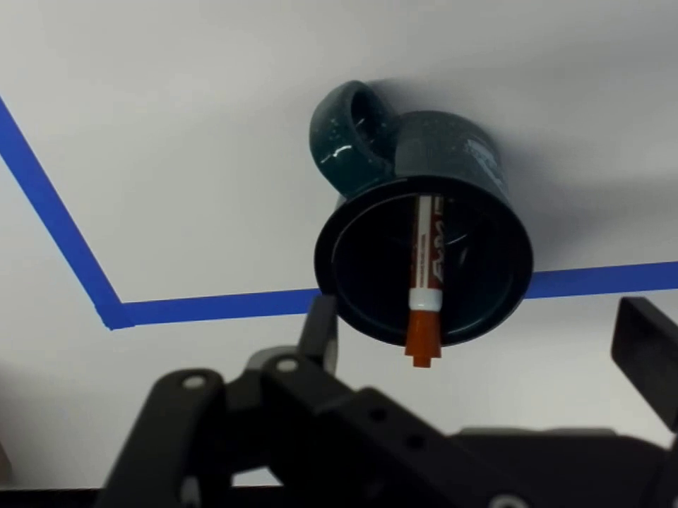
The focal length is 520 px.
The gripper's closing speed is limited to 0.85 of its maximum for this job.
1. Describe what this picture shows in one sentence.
A dark green mug lies on its side on a white surface marked with blue tape, with an orange-capped marker sticking out of it and black gripper parts in the foreground.
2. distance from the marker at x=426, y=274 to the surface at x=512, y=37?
About 13.1 centimeters
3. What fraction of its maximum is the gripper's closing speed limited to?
The closing speed is limited to 0.85 of its maximum.
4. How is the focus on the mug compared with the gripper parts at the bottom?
Mug fairly sharp, gripper blurry.
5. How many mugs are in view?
There is one mug in view.
